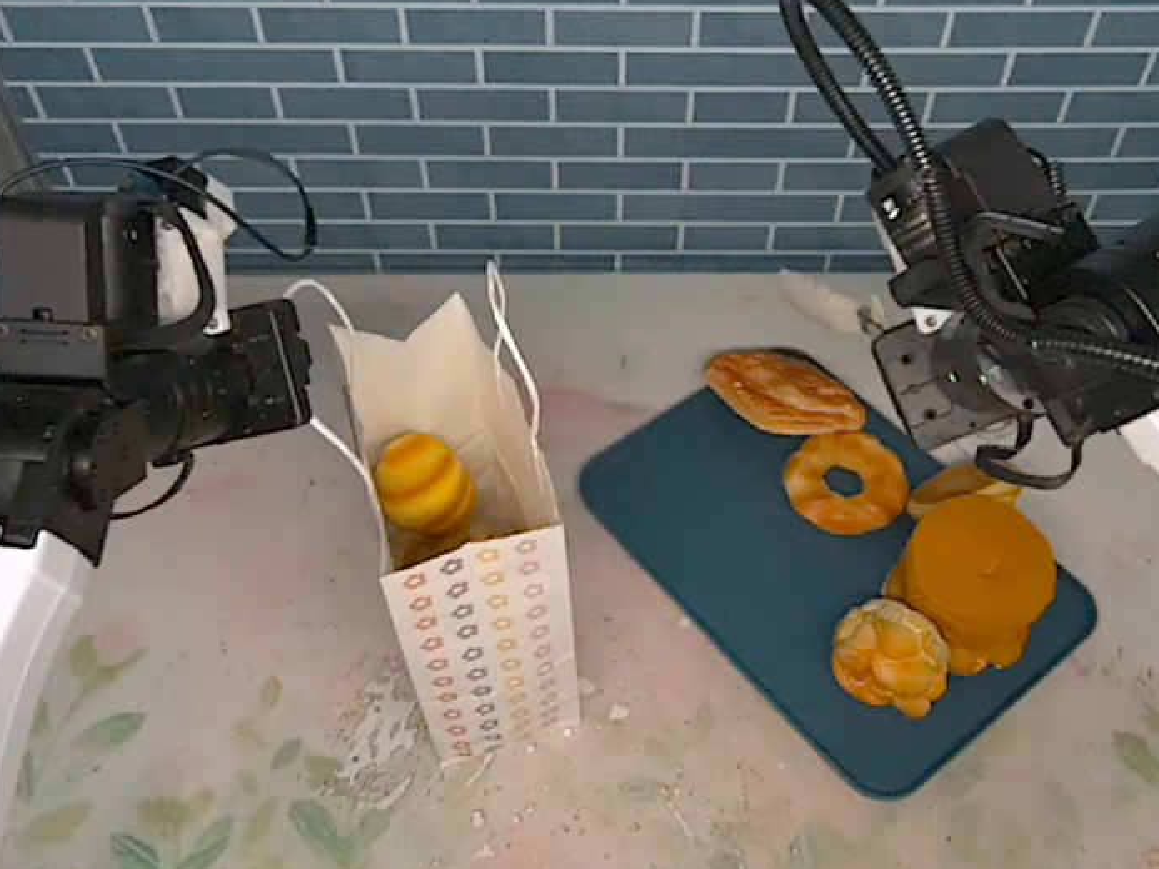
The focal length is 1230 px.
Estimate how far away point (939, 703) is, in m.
0.92
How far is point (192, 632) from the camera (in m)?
0.98
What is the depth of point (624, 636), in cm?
99.3
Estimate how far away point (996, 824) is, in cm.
89.2
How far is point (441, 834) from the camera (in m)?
0.89
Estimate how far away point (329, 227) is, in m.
1.24
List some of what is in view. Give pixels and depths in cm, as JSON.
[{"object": "long oval yellow bread", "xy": [426, 496], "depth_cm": 89.7}, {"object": "white paper bag", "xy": [471, 551], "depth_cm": 72.9}, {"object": "knotted yellow bread roll", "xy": [889, 653], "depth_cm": 89.3}, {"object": "large round orange cake", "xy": [983, 569], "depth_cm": 92.3}]
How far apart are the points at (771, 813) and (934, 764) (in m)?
0.13
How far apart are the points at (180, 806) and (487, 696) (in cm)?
26.1
